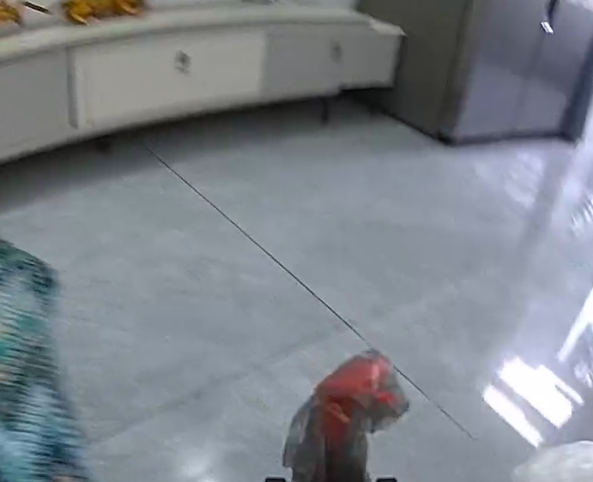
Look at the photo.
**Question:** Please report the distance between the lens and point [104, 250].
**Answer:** 112.4 cm.

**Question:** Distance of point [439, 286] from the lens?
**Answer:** 114.9 cm.

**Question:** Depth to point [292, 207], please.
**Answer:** 136.5 cm.

